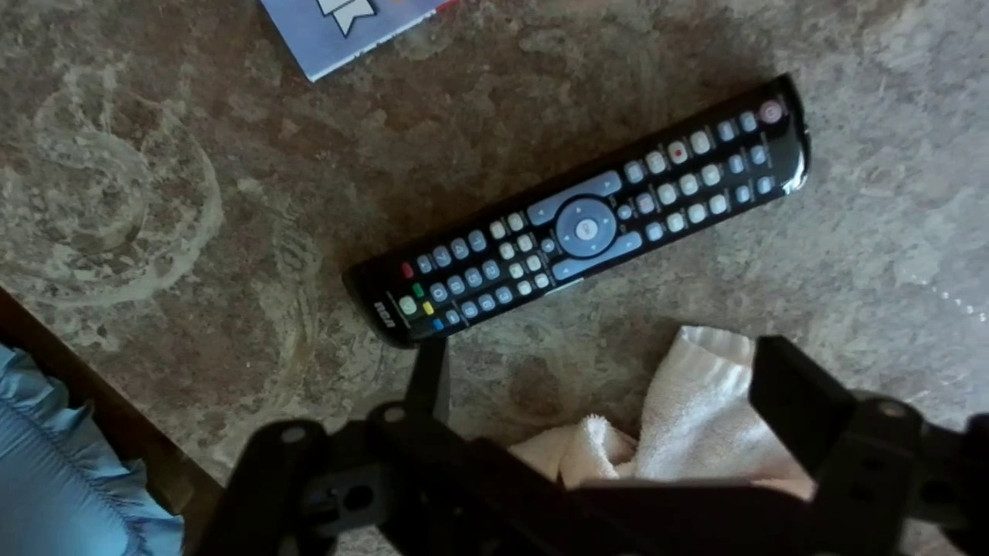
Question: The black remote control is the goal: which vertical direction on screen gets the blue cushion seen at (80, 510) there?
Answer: up

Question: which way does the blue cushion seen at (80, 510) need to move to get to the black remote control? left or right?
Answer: right

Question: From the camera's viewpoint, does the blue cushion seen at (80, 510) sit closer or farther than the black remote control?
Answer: farther

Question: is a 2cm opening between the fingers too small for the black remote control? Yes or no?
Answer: Yes

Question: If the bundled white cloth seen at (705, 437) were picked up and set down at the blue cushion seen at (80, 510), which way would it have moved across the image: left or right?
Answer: left

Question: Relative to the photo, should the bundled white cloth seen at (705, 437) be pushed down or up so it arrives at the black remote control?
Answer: up

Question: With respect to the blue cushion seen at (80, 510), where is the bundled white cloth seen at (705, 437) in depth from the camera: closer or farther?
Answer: closer

